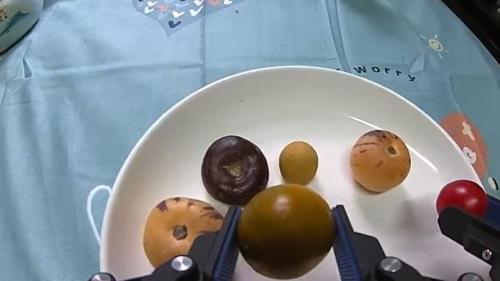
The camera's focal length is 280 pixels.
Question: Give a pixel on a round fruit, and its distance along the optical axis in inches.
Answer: (285, 231), 3.7 inches

